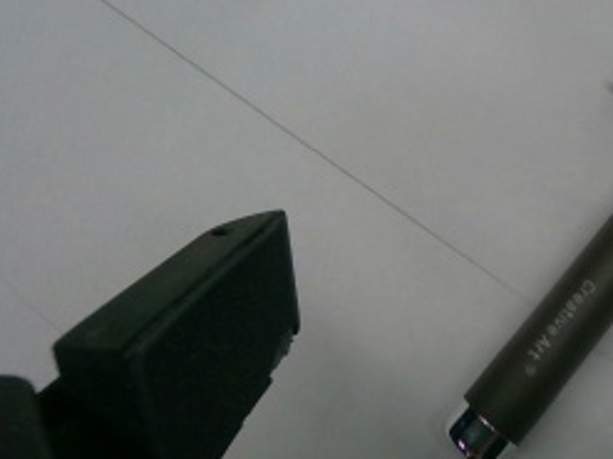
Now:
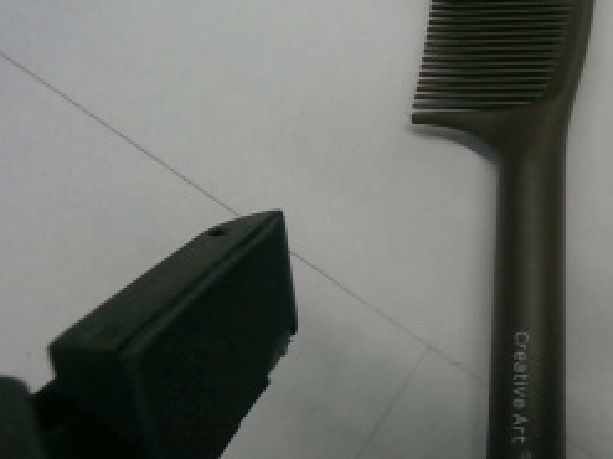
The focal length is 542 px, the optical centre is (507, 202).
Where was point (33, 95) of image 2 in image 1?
[207, 92]
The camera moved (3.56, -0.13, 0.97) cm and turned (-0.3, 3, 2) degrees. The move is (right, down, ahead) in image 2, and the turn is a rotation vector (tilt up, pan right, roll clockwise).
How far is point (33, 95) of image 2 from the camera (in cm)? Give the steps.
In image 1: (207, 92)
Lens distortion: small
Without the rotation = (207, 92) rotated by (0.3, -3, -2) degrees = (165, 97)
Parallax in x = 165 - 33 = 132 px
Pixels from centre = 165 - 507 = -342 px
Depth = (focal length * move right - pixels from centre * move ahead) / parallax = (542 * 3.56 - (-342) * 0.97) / 132 = (1929.52 - (-331.74)) / 132 = 2261.26 / 132 = 17.1 cm
